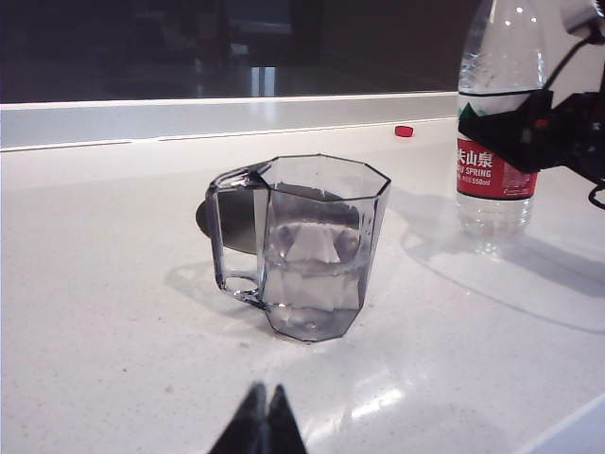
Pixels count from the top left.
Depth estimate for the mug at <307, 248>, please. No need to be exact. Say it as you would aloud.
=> Two hundred forty-four millimetres.
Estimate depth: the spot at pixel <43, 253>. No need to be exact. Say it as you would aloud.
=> Three hundred forty-four millimetres.
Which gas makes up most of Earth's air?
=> Nitrogen
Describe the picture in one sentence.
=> A clear mug with some liquid in it stands on a white surface, with a dark round object behind it, a red cap further back, and a robot gripper holding a plastic bottle on the right.
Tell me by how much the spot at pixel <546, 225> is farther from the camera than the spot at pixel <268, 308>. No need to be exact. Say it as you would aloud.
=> Two hundred one millimetres.
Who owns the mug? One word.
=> Unknown
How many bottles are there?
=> There is one bottle.
